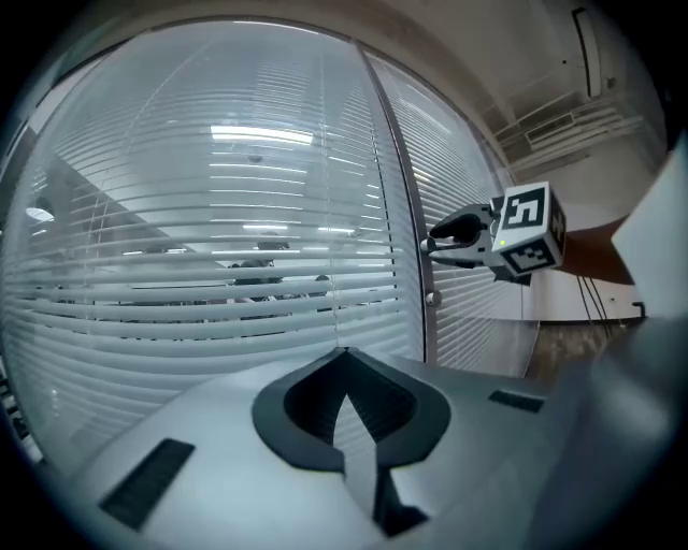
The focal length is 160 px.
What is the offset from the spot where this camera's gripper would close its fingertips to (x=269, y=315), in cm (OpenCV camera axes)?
(-9.9, -0.3, 7.1)

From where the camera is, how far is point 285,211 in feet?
0.660

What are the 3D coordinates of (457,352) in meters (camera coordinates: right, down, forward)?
(0.302, 0.216, 0.361)

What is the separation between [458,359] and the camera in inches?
14.29

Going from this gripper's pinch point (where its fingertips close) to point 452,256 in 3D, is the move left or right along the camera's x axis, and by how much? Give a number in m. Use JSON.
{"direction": "right", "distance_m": 0.157}

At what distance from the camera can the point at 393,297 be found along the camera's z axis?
0.875ft

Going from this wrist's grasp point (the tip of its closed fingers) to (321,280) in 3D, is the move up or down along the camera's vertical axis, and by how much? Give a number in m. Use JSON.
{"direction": "up", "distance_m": 0.043}

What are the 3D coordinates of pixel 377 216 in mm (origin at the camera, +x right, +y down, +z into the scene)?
(55, -98, 267)

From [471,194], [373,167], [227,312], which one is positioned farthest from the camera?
[471,194]

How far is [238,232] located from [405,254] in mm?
265

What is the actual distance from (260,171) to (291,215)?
0.262 ft

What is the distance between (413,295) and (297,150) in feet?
1.030

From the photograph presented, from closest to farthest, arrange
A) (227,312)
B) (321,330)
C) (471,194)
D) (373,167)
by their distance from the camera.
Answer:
(227,312), (321,330), (373,167), (471,194)

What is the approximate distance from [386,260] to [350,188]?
13.4 cm

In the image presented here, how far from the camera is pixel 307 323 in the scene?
20.1cm

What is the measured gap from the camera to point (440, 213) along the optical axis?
0.359 metres

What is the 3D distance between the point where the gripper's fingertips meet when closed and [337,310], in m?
0.113

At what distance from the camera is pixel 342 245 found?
236 millimetres

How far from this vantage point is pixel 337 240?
0.232m

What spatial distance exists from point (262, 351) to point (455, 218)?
0.345m

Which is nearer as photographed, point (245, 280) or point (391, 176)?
point (245, 280)

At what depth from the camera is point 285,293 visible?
19.3cm

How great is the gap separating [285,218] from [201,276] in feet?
0.409

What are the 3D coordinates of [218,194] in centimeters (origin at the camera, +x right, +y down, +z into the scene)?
(-15.9, -9.9, 16.2)

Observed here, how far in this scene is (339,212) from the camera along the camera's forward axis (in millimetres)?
237

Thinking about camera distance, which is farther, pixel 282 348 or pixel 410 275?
pixel 410 275
